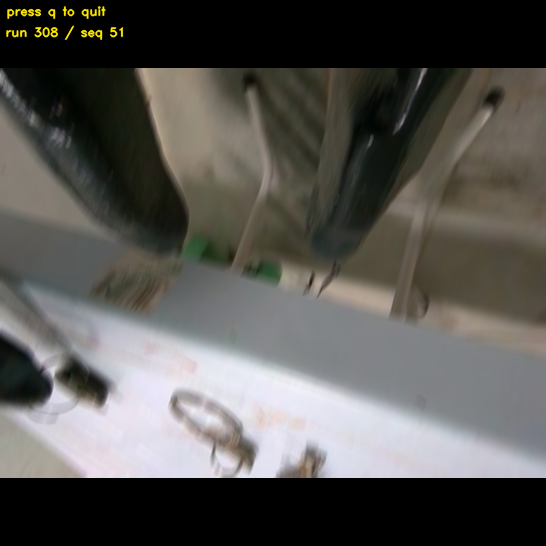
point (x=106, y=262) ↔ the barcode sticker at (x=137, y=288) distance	2.6 cm.
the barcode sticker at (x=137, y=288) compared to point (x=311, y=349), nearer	Point (x=311, y=349).
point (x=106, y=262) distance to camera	17.2 cm.
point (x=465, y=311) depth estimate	96.7 cm.
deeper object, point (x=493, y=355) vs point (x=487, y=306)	Point (x=487, y=306).
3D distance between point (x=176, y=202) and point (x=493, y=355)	12.3 cm.
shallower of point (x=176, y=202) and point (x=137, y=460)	Point (x=176, y=202).
